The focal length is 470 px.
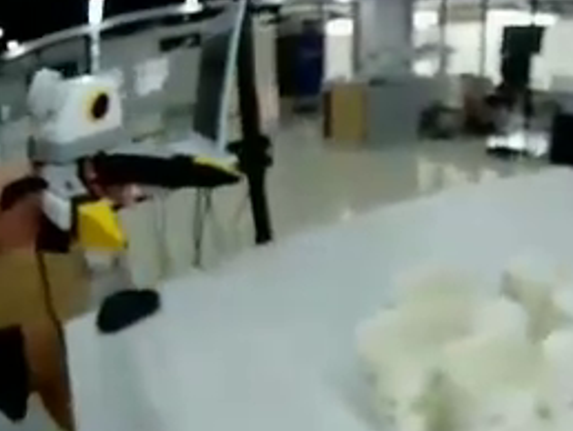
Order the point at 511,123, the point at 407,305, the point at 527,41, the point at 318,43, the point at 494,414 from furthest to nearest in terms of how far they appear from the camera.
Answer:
the point at 318,43
the point at 511,123
the point at 527,41
the point at 407,305
the point at 494,414

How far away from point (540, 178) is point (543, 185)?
53 millimetres

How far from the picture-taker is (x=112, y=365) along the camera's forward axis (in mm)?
521

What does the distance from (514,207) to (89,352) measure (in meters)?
0.754

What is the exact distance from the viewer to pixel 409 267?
625mm

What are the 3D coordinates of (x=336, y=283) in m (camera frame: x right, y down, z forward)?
(0.066, 0.089, 0.612)

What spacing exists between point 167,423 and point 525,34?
4.878 m

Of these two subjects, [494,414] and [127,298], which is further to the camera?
[127,298]

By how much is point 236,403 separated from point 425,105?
5.254 m

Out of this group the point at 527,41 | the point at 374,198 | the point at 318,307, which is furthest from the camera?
the point at 527,41

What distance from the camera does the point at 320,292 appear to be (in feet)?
1.961

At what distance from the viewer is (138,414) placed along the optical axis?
426 mm

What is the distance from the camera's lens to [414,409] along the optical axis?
319 mm

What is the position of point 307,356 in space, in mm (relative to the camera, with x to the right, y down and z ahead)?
(19, 142, 468)

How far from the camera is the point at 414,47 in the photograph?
5.668m

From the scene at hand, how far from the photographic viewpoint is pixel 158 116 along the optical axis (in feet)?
19.552

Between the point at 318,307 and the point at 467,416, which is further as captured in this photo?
the point at 318,307

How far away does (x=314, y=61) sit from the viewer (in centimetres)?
591.3

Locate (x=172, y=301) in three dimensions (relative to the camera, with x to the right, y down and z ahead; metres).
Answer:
(-0.166, 0.110, 0.652)

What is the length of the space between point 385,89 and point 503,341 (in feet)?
16.747

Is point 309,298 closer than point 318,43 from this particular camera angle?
Yes

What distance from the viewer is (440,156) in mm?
4720

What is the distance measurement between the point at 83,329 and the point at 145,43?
236.99 inches
